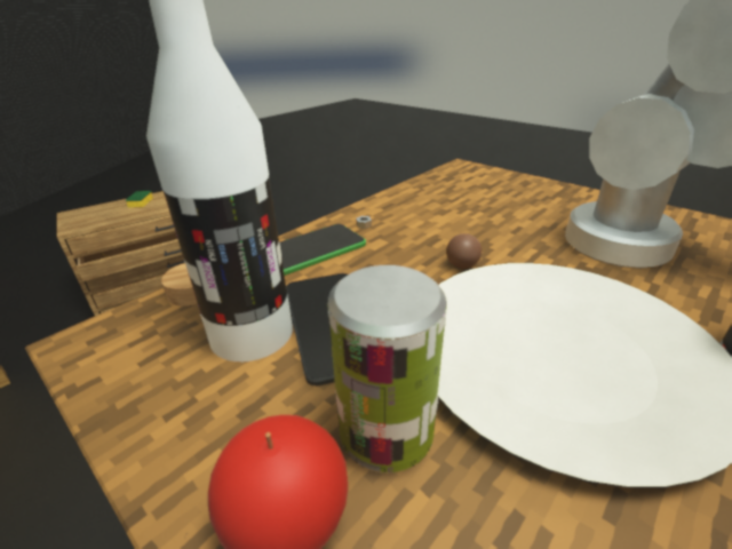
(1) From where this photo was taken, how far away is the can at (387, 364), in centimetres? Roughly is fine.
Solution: ~21 cm.
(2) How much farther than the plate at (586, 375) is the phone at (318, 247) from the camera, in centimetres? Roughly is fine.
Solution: ~18 cm.
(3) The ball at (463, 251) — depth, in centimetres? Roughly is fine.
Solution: ~45 cm.
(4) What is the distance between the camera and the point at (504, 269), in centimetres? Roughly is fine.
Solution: ~44 cm.
